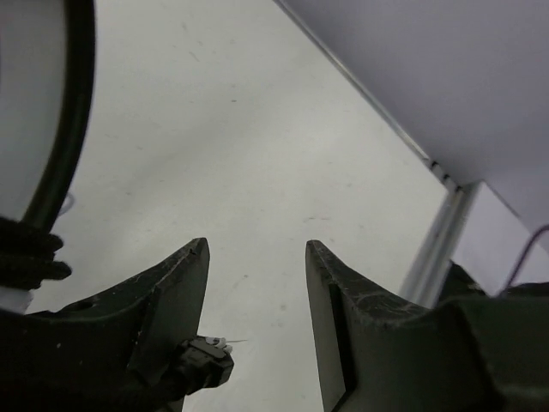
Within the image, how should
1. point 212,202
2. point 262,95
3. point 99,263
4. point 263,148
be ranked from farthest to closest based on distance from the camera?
point 262,95
point 263,148
point 212,202
point 99,263

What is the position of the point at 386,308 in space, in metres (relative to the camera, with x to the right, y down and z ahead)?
(0.026, 0.022, 0.073)

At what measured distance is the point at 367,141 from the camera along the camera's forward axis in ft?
1.56

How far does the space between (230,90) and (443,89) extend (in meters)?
0.33

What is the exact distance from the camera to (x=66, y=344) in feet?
0.16

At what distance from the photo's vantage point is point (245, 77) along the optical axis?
1.355 feet

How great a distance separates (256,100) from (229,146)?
80mm

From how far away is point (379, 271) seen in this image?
40.2cm

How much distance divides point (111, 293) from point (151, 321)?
1.5 centimetres

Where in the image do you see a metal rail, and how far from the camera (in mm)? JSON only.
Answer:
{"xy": [437, 231], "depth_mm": 491}

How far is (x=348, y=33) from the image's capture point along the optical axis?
0.52 metres

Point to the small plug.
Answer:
[206,360]

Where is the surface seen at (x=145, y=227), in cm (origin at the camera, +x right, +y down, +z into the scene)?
(-10.8, 1.6, 29.7)

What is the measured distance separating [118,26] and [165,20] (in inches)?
2.21

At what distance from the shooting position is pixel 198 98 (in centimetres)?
37.1

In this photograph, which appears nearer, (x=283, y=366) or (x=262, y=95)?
(x=283, y=366)

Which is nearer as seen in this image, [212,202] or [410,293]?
[212,202]

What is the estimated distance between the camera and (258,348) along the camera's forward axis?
0.30 metres

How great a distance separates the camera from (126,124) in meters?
0.32
